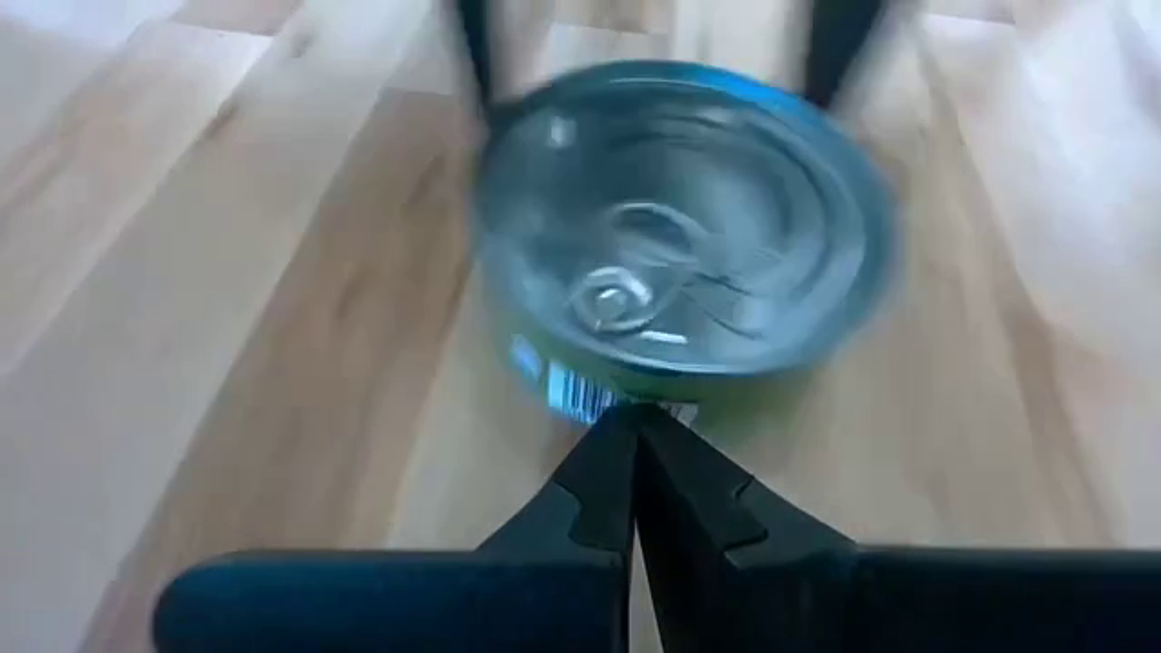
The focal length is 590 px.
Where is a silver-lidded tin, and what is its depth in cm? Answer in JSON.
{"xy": [682, 202], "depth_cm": 12.3}
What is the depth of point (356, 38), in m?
0.196
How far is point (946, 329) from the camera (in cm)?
14.4
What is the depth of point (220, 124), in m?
0.169
